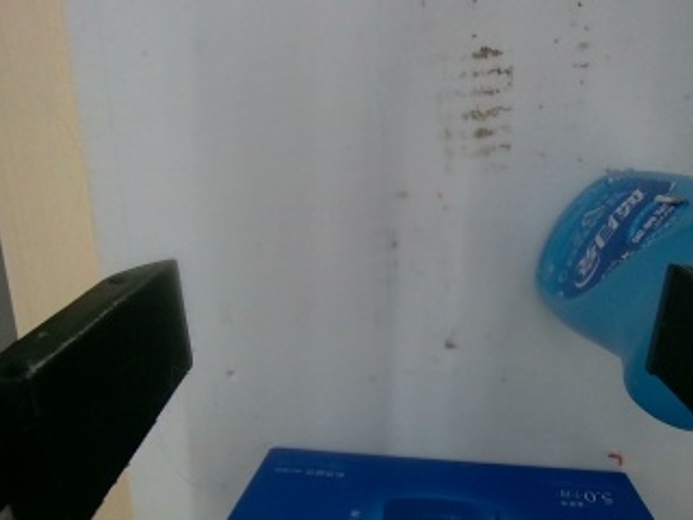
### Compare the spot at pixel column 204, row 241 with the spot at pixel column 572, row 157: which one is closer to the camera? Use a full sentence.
Between the spot at pixel column 572, row 157 and the spot at pixel column 204, row 241, the nearer to the camera turns out to be the spot at pixel column 572, row 157.

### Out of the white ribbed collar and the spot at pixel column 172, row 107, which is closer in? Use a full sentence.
I'd need a view that shows the white ribbed collar, and this one doesn't.

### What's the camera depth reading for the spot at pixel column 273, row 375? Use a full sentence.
The z-distance from the camera to the spot at pixel column 273, row 375 is 33 cm.

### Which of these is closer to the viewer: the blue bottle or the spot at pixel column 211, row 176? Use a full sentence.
Of the blue bottle and the spot at pixel column 211, row 176, the camera is closer to the blue bottle.

